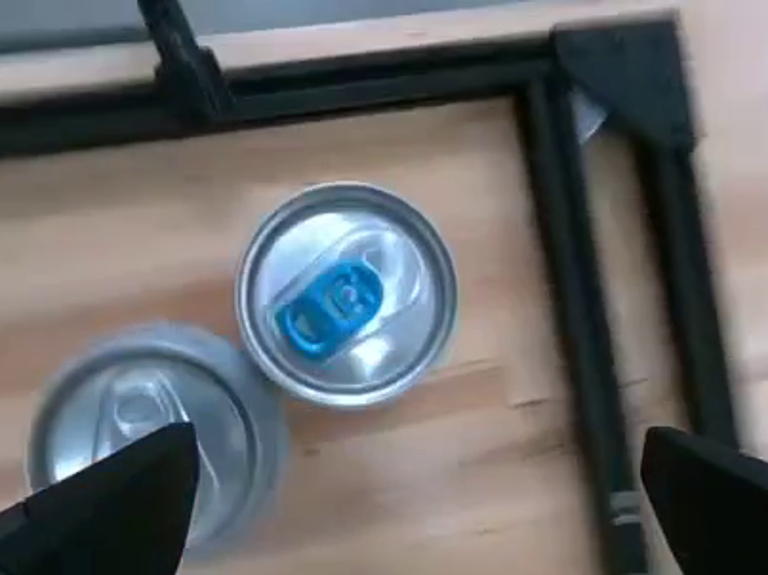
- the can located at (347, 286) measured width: 0.053m
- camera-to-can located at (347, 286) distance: 0.144m
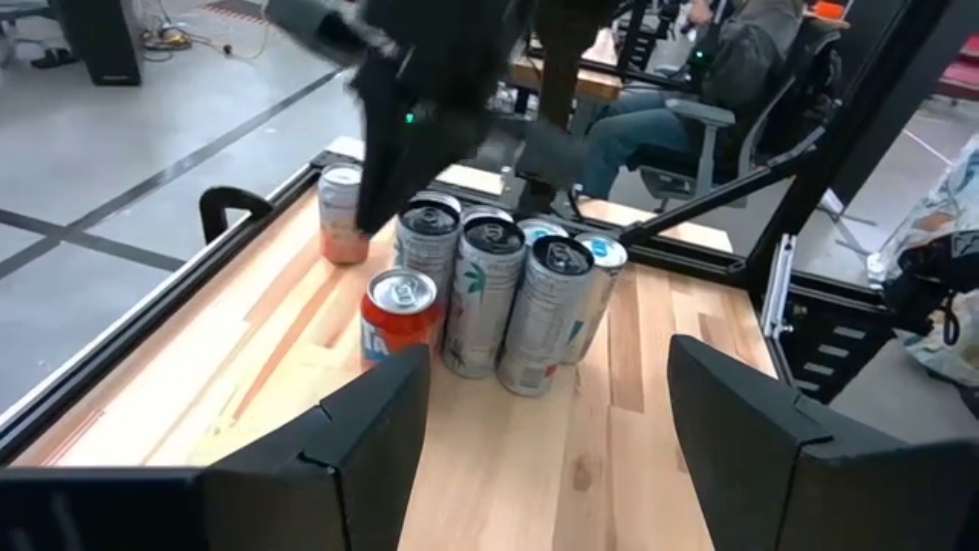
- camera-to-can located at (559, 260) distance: 0.416m
